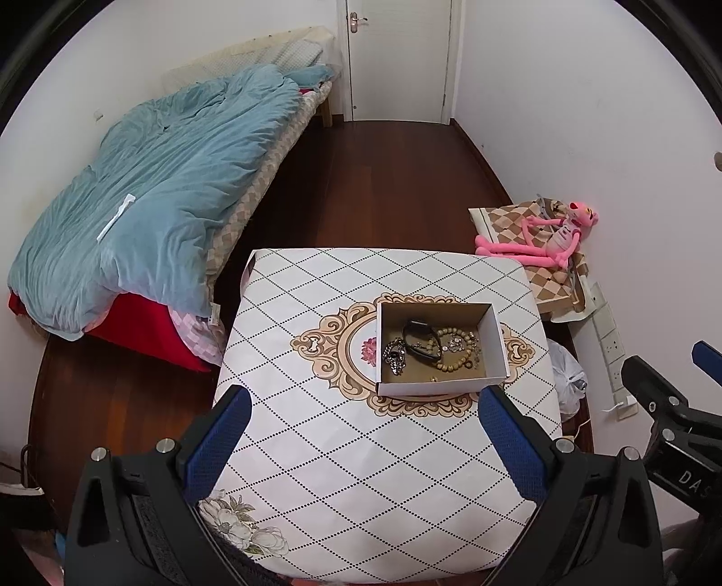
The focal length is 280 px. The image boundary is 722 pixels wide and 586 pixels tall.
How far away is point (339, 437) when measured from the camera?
360mm

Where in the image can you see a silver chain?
(395, 356)

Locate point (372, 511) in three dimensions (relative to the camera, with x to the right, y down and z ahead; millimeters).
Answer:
(13, 278, 299)

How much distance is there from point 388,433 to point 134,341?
77.5 centimetres

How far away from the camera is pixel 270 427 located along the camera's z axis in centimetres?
36.6

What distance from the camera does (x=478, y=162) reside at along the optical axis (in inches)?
63.49

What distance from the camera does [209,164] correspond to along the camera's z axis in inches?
22.54

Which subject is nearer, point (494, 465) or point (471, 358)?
point (494, 465)

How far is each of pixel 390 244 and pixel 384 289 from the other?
729mm

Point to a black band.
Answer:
(419,341)

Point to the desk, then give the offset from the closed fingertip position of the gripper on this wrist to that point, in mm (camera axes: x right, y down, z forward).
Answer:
[315,450], offset (-67, 170, 218)

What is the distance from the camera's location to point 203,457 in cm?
6.8

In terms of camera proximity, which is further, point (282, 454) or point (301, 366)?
point (301, 366)

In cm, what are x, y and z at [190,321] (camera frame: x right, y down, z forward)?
(-37.0, 3.2, 51.0)

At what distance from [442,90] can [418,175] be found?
1.11 meters

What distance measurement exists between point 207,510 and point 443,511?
13.67 inches

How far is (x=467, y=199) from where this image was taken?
54.30 inches

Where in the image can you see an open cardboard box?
(440,389)

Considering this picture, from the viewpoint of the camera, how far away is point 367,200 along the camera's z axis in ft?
4.47

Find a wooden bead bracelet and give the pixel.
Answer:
(446, 356)

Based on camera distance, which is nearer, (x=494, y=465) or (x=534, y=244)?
(x=494, y=465)

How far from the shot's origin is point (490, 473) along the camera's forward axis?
1.039ft
